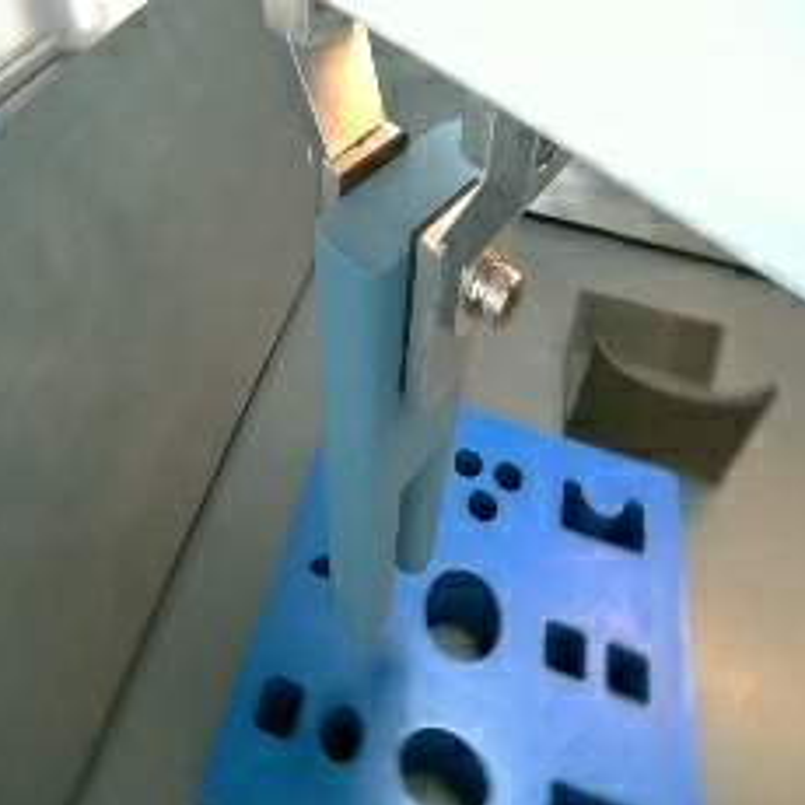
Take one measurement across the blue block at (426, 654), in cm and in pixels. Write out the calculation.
Actual size: about 23.5 cm
Opposite edges: (250, 654), (687, 654)
Apparent size = 687 - 250 = 437 px
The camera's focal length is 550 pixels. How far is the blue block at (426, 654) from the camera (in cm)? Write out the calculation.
Depth = focal length * actual size / apparent size = 550 * 23.5 / 437 = 29.6 cm
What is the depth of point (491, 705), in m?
0.279
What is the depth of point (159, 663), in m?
0.336
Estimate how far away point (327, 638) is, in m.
0.294
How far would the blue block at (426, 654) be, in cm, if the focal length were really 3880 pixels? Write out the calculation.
Depth = focal length * actual size / apparent size = 3880 * 23.5 / 437 = 208.6 cm
